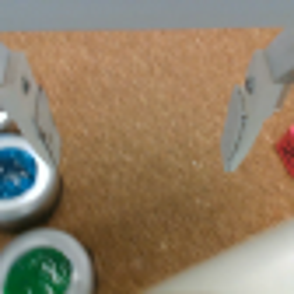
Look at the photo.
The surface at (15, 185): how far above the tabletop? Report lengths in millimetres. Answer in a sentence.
It's 44 mm up.
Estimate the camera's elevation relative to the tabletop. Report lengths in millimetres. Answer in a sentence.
It's 294 mm up.
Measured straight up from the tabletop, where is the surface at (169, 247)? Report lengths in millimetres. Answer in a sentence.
It's 0 mm up.
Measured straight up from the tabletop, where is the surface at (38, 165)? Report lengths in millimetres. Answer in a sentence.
Its height is 40 mm.
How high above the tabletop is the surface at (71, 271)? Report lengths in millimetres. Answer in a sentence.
Its height is 38 mm.
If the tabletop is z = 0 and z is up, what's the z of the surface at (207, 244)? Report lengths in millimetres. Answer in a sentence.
It's 0 mm up.
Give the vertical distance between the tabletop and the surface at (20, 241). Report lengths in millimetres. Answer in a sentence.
It's 37 mm up.
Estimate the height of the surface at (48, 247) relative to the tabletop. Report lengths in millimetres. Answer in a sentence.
It's 40 mm up.
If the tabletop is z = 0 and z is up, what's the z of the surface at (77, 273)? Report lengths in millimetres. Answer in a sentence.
Its height is 37 mm.
